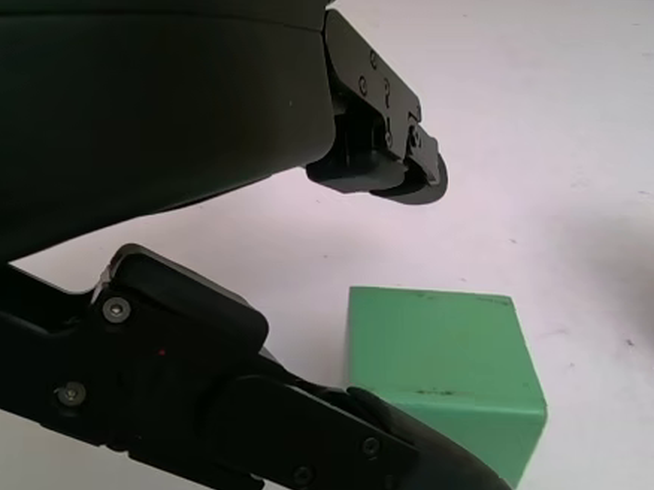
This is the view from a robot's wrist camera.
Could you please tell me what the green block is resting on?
The green block is resting on a white surface with small dark marks.
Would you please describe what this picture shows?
The picture shows a black robotic gripper with two fingers near a green block on a white, slightly marked surface.
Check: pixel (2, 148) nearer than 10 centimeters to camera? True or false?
true
